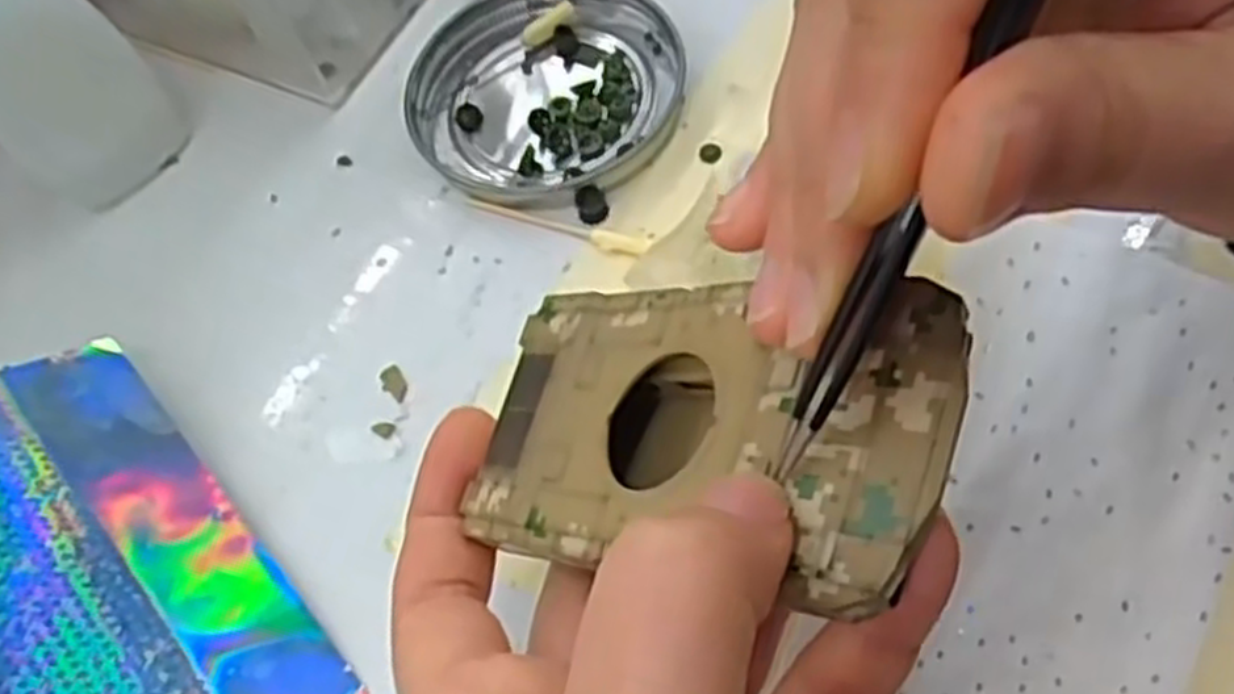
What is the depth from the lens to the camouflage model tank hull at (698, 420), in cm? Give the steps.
Opposite edges: (485, 452), (955, 452)
True size across the line of sight ~ 7.6 cm
Size in the image = 955 - 485 = 470 px
Focal length ~ 1050 px
Distance = focal length * true size / size in the image = 1050 * 7.6 / 470 = 17.0 cm
